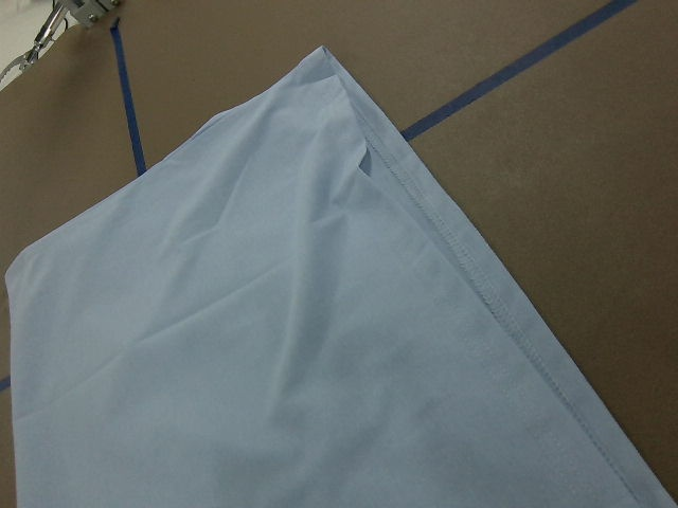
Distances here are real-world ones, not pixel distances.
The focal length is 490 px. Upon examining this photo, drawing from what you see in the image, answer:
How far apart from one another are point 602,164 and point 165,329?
0.297 metres

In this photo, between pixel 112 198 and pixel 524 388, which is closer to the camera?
pixel 524 388

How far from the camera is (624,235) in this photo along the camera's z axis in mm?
247

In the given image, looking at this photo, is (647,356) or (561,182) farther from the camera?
(561,182)

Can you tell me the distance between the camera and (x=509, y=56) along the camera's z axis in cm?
31.5

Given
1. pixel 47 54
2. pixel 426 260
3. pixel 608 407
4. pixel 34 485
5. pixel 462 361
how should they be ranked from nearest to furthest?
pixel 608 407 → pixel 462 361 → pixel 426 260 → pixel 34 485 → pixel 47 54

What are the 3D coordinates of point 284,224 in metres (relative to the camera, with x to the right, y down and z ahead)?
(-0.039, -0.019, 0.340)

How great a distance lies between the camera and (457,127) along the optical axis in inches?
12.27

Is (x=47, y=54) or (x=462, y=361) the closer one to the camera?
(x=462, y=361)

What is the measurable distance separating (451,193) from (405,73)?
0.106m

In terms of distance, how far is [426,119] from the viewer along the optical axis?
32.4 cm

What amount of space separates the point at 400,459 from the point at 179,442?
0.146m

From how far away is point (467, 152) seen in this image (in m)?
0.302

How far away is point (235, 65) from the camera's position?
1.417 ft

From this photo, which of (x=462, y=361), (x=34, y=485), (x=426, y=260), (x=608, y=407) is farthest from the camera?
(x=34, y=485)

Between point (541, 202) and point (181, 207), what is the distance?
26.7 cm

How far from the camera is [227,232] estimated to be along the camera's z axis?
1.181 feet

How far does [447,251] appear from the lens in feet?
0.925

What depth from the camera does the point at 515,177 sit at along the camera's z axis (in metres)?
0.283

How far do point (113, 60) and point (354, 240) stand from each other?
0.382 m

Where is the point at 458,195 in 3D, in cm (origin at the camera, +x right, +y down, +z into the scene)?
(7.1, -3.4, 29.4)

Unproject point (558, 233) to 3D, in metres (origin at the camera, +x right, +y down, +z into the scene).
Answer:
(0.116, -0.010, 0.261)

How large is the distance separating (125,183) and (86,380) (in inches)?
6.77
